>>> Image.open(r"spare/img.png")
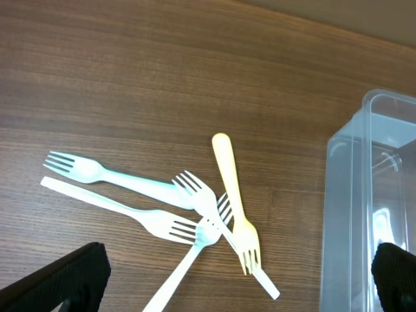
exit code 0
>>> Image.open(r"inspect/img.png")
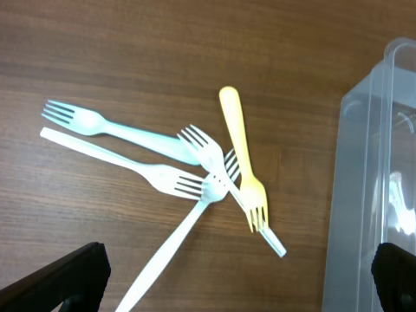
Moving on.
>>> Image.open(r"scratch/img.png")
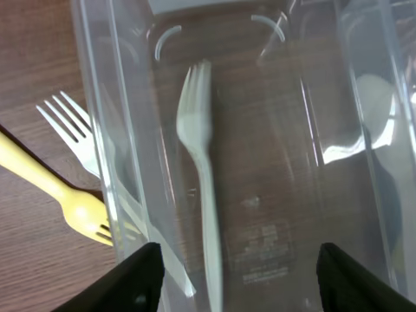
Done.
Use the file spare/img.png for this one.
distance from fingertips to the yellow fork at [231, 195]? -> 223 millimetres, roughly.
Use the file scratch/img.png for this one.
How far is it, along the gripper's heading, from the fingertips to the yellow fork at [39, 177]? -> 100 millimetres along the approach axis.
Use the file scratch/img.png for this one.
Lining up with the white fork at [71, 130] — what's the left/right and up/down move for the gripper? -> Move 124 millimetres to the left and 0 millimetres up.
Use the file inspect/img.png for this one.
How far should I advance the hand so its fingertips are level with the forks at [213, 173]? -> About 183 millimetres.
